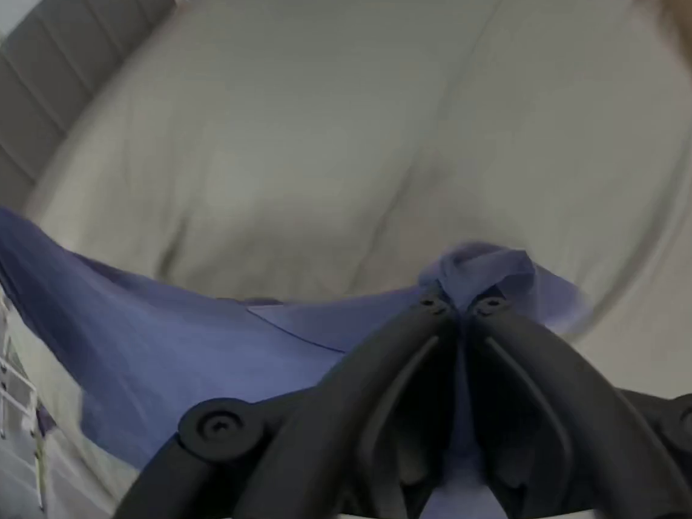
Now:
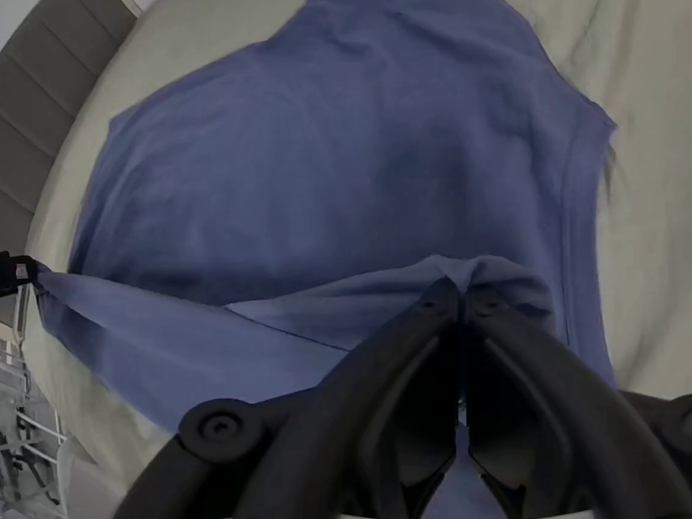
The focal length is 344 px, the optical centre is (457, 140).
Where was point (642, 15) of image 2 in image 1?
[641, 322]
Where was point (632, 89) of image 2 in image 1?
hidden
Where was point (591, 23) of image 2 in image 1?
[594, 324]
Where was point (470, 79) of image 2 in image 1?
hidden
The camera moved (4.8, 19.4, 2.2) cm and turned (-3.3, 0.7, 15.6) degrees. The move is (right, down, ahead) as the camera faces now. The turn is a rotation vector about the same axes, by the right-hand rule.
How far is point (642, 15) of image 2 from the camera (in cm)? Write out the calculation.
Same point in image 1: (641, 322)
Lens distortion: too large to triangulate
Depth by eye: about 23.4 cm
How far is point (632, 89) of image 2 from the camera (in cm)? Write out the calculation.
Same point in image 1: hidden, so can't triangulate
Depth by eye: about 20.1 cm
